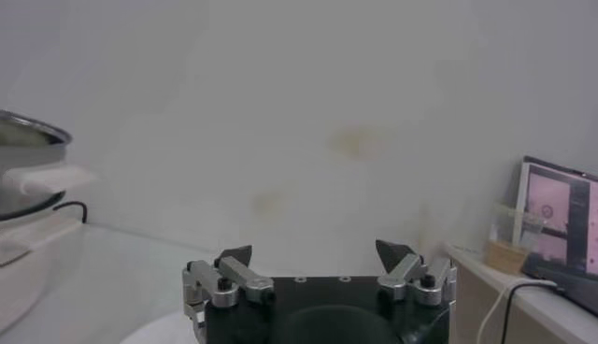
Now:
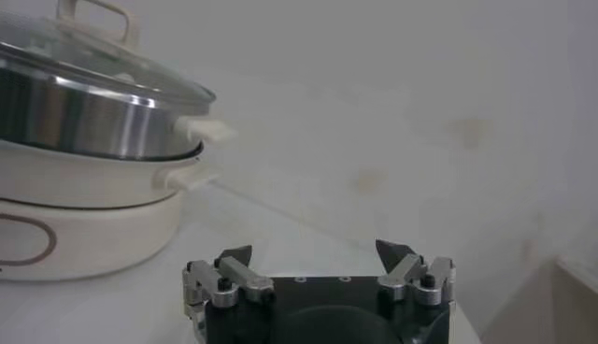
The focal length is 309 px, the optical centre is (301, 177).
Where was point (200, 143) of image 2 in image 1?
[56, 192]
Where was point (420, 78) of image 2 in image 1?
[300, 97]
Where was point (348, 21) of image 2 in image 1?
[224, 49]
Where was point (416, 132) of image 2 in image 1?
[304, 148]
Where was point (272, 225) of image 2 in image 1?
[174, 262]
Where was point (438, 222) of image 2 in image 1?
[340, 230]
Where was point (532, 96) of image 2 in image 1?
[397, 106]
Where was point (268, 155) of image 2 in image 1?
[163, 189]
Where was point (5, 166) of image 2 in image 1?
out of view
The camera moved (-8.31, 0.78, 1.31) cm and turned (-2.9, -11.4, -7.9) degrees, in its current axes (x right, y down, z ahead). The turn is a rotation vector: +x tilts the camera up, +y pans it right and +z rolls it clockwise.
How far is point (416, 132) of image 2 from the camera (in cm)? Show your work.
In image 1: (304, 148)
Lens distortion: small
With the camera's turn undone = (304, 148) rotated by (2.9, 11.4, 7.9) degrees = (372, 136)
Shift in x = 372 − 416 = -44 px
Pixels from centre = 372 − 301 = 71 px
Depth = (focal length × move right − pixels from centre × move ahead) / shift = (309 × (-8.31) − 71 × 1.31) / (-44) = (-2567.79 − 93.01) / (-44) = -2660.8 / (-44) = 60.5 cm
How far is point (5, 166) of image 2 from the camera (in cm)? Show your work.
In image 1: out of view, so can't triangulate
Depth by eye ≈ 25.8 cm
